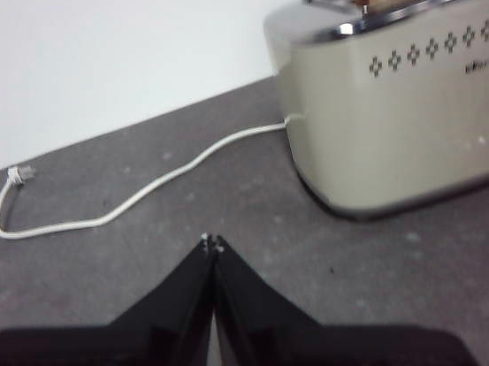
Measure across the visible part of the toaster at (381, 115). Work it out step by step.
Real span: about 16.6 cm
Edge pixels: (376, 5), (387, 212)
Span in the image = sqrt((387 - 376)^2 + (212 - 5)^2) = 207 px
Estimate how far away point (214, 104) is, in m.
0.739
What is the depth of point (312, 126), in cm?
32.7
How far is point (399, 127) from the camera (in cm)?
30.4
